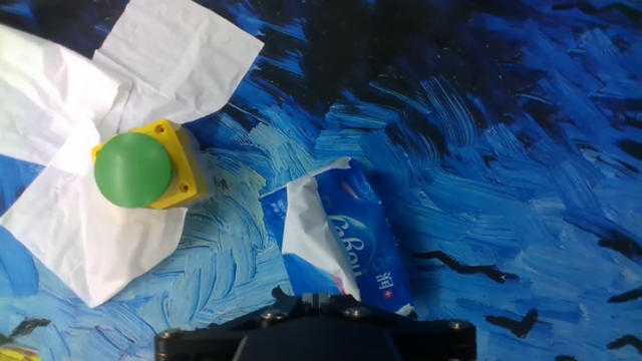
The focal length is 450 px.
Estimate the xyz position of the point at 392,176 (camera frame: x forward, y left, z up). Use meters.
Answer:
(0.423, -0.064, -0.001)

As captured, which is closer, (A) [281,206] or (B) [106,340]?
(A) [281,206]

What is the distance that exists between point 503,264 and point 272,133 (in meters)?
0.24

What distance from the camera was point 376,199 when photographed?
391mm

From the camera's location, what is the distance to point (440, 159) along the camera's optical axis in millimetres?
422

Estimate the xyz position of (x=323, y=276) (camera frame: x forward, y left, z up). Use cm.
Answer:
(36.6, 0.1, -8.1)

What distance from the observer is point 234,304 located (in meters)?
0.42

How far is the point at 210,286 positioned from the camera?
1.390 ft

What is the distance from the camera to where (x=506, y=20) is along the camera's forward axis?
42.9cm

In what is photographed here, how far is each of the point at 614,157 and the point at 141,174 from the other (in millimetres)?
410

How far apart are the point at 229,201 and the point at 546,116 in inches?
12.03

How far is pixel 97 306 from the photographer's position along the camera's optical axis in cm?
42.6

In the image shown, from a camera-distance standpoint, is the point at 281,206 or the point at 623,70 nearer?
the point at 281,206

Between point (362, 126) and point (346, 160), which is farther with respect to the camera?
point (362, 126)

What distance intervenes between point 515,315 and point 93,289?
1.266 feet

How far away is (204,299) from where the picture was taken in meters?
0.42

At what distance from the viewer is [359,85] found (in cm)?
43.1
